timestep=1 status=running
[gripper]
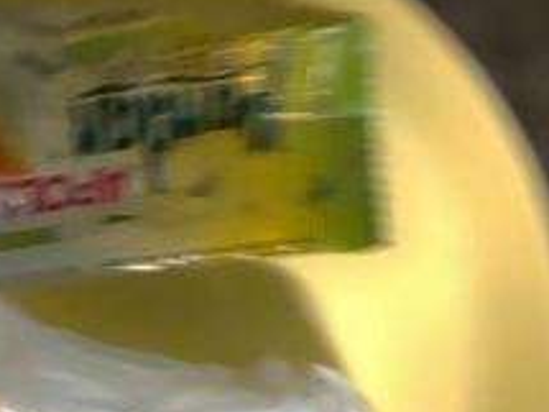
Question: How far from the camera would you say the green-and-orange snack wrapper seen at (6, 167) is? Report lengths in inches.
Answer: 5.6 inches

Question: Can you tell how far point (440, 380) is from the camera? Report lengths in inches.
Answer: 7.0 inches

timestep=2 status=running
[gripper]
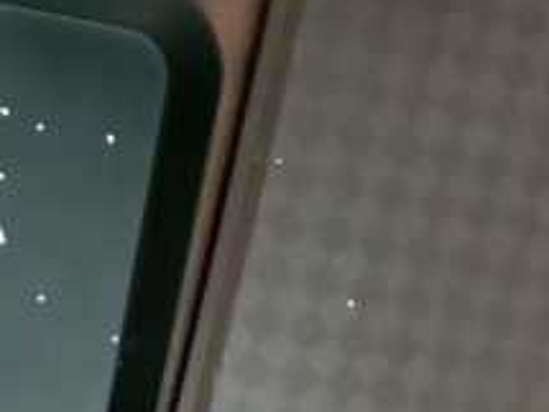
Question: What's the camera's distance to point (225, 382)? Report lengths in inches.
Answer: 11.5 inches

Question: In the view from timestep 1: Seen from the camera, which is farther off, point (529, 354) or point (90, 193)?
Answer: point (529, 354)

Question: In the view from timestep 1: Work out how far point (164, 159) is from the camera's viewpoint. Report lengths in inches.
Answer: 6.0 inches

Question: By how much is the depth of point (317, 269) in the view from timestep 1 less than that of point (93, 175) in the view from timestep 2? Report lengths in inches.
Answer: 3.9 inches

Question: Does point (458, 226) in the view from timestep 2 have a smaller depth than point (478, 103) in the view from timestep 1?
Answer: no

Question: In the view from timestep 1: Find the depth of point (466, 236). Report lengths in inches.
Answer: 6.9 inches

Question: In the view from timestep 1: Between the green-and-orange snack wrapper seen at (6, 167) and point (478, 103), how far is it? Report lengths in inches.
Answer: 3.5 inches

